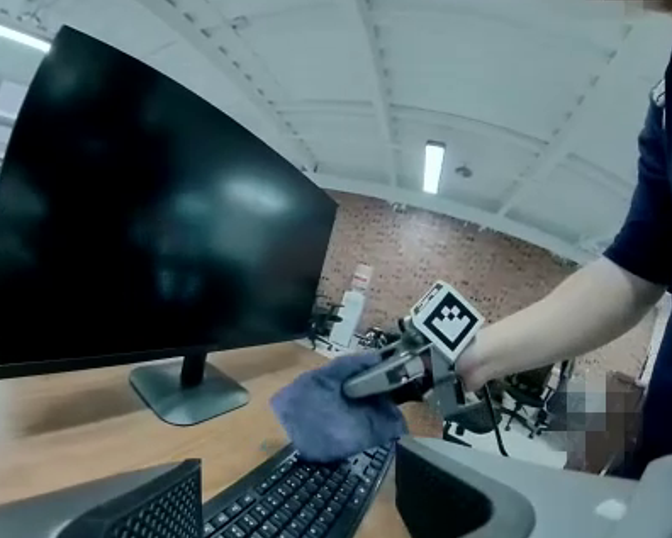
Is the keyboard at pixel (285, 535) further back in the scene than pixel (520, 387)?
No
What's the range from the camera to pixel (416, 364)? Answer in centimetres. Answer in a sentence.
Looking through the camera, pixel (416, 364) is about 29.4cm away.
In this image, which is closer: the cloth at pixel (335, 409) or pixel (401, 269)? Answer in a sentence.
Of the two, the cloth at pixel (335, 409) and pixel (401, 269), the one nearest the camera is the cloth at pixel (335, 409).
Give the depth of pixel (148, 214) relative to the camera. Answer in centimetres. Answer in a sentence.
By my estimate, pixel (148, 214) is 25.5cm from the camera.
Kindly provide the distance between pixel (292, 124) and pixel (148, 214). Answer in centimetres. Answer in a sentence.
A string stretched from pixel (292, 124) to pixel (148, 214) would measure 392.3cm.
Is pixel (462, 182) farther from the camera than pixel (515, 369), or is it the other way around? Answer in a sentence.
Comparing pixel (515, 369) and pixel (462, 182), the more distant object is pixel (462, 182).
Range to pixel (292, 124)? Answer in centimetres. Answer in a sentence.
Seen from the camera, pixel (292, 124) lies at a depth of 358.1cm.
